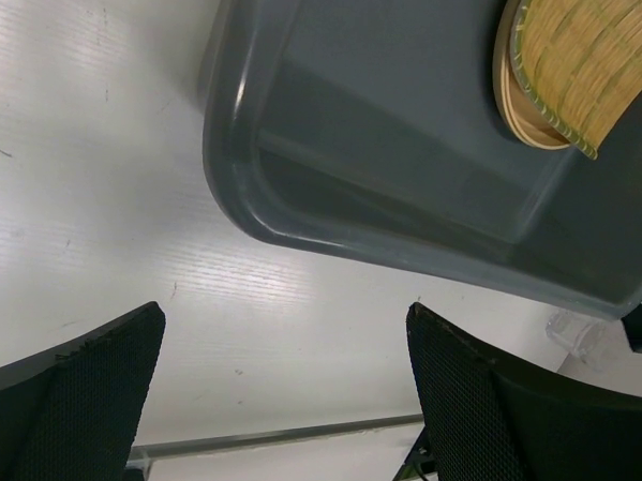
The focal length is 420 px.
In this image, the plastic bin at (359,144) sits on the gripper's right.
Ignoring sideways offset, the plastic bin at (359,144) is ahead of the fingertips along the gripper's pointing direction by 22cm.
